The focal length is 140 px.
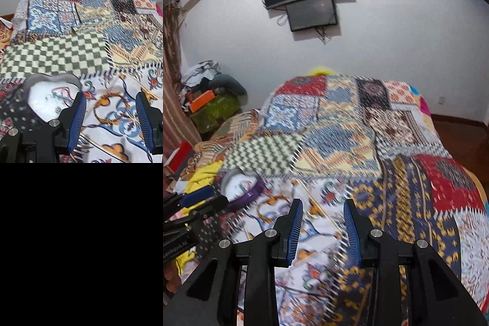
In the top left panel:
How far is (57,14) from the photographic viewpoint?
0.534 meters

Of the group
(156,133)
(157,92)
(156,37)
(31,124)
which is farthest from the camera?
(156,37)

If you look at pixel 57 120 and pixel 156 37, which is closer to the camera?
pixel 57 120

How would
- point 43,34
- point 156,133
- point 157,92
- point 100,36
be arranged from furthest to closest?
1. point 43,34
2. point 100,36
3. point 157,92
4. point 156,133

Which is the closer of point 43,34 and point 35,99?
point 35,99

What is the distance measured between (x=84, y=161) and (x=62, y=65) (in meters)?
0.184

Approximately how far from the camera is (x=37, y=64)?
292mm

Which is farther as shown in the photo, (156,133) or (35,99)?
(35,99)

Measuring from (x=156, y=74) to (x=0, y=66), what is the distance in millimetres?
343

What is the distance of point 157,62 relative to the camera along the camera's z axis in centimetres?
27.2

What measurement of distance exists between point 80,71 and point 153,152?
0.751 feet

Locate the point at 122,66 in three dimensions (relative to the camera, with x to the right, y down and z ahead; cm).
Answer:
(8.0, -2.8, 27.3)

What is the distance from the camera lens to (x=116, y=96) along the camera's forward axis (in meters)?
0.251

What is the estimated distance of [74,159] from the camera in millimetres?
178

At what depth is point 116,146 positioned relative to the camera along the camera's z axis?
0.632 ft

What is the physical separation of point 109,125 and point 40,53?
206 mm

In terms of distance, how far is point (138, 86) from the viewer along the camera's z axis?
0.252m

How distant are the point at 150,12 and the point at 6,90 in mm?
733

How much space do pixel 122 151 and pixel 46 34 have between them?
420 millimetres

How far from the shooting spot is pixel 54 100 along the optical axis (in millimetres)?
229

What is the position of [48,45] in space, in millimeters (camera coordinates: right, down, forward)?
(-79, -80, 322)

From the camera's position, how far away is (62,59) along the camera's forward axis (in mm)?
292

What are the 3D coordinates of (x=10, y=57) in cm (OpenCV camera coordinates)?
(-16.4, -4.6, 29.3)
